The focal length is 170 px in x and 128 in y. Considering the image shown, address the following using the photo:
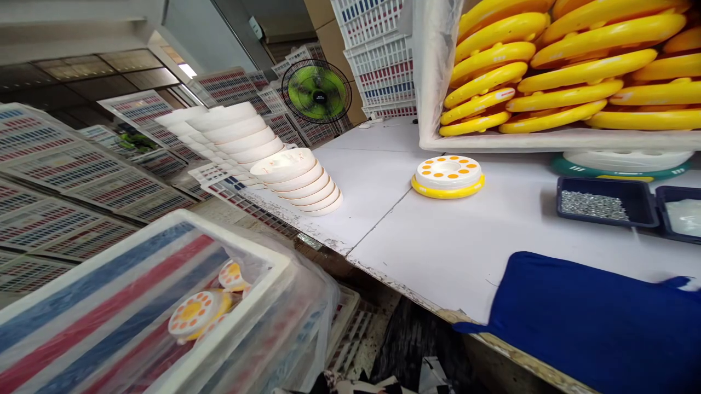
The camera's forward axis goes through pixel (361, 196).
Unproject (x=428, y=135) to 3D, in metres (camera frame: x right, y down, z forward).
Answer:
(0.215, -0.260, 0.550)

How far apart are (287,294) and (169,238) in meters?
0.604

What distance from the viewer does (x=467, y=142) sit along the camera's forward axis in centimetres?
49.8

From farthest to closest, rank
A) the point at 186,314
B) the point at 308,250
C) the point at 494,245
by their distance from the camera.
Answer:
1. the point at 308,250
2. the point at 186,314
3. the point at 494,245

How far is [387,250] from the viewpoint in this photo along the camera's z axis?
1.271ft

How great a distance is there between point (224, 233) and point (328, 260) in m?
0.607

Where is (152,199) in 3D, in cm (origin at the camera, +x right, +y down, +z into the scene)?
(-273.1, 5.3, 224.3)

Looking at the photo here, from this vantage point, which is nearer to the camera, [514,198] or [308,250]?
[514,198]

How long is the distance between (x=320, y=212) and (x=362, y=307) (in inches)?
21.93

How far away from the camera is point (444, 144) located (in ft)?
1.739

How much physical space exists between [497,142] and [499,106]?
17.0cm

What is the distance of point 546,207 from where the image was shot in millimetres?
380

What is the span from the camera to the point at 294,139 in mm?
3072

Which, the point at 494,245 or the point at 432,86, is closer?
the point at 494,245

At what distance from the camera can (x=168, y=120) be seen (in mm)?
538

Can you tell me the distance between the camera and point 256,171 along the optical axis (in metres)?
0.417

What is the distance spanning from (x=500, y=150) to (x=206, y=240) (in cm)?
105.8

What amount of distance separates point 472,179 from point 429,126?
26.8 cm

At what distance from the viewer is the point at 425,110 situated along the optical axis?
0.500m

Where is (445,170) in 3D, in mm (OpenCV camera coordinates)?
(221, -90, 450)

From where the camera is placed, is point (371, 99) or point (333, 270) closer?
point (333, 270)

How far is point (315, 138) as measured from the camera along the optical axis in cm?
331.5

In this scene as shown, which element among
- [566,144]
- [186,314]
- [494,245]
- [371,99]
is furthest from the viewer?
[371,99]
